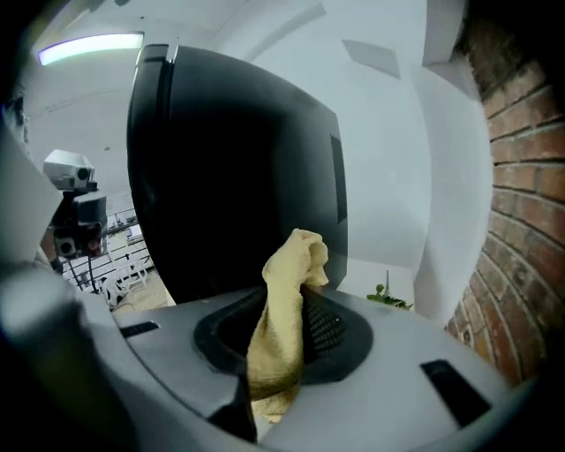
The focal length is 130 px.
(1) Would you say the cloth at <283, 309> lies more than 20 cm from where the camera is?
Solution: nope
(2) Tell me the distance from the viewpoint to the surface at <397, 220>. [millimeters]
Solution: 439 mm
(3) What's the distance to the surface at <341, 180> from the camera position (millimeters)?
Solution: 300 mm
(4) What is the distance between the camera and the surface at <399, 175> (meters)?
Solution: 0.40 m
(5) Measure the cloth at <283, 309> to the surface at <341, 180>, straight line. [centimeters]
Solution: 30 cm
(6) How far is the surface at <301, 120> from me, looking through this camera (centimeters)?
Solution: 19 cm
